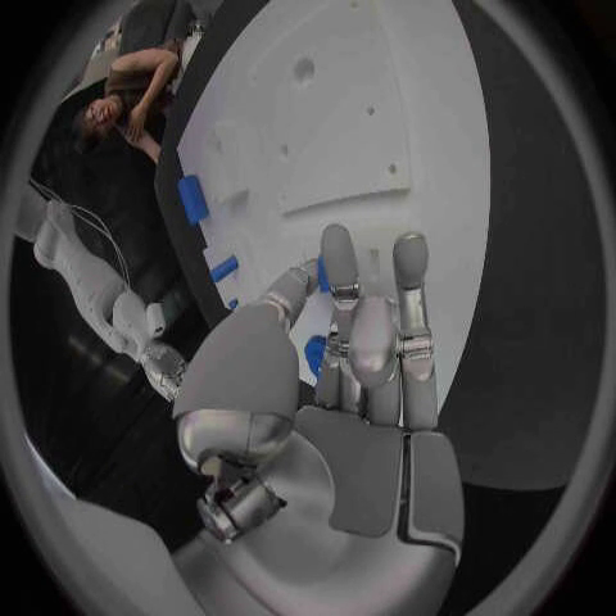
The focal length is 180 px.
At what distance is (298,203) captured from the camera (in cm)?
13.1

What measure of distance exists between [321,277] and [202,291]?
0.425 meters

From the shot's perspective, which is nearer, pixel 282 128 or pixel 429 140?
pixel 429 140

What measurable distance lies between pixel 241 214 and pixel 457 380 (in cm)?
27.7

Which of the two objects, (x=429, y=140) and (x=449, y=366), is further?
(x=449, y=366)

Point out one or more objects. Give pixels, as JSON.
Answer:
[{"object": "small blue peg", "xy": [324, 273]}]

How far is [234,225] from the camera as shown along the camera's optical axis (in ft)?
0.659

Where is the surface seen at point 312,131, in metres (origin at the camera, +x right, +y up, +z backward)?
(0.001, 0.099, -0.098)

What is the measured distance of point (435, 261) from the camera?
10.1 centimetres

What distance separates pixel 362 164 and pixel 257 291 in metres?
0.172

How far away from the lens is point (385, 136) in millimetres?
78

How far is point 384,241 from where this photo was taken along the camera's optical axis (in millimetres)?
111

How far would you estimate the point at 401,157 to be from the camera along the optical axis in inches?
3.10

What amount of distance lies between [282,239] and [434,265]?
13.3cm

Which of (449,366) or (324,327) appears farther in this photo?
(324,327)

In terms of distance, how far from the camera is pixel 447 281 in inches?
4.01

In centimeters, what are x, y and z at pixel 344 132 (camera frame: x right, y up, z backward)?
(2.2, 9.0, -8.9)

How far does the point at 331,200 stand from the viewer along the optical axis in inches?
4.81
